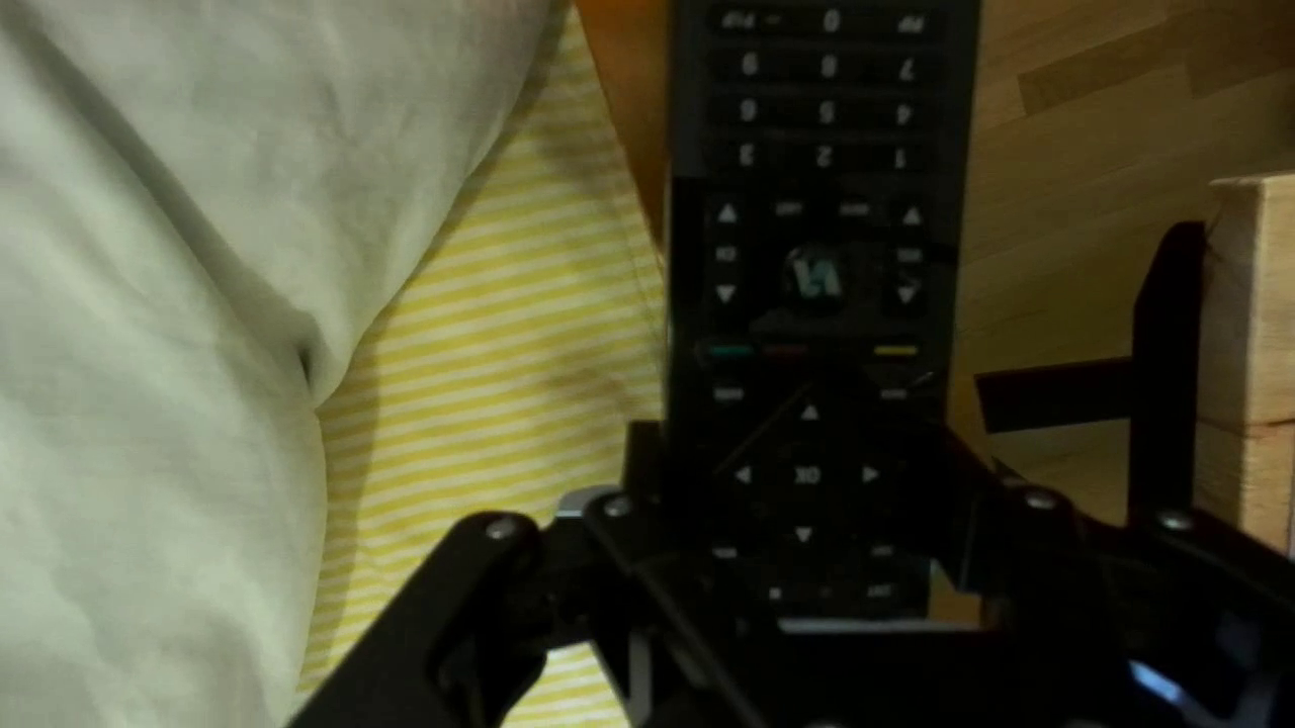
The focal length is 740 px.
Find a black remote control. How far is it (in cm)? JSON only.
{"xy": [821, 94], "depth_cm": 13.5}
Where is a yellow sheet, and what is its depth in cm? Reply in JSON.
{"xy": [483, 405], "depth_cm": 28.0}
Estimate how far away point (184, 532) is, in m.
0.20
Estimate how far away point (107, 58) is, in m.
0.14
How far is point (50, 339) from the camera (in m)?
0.16
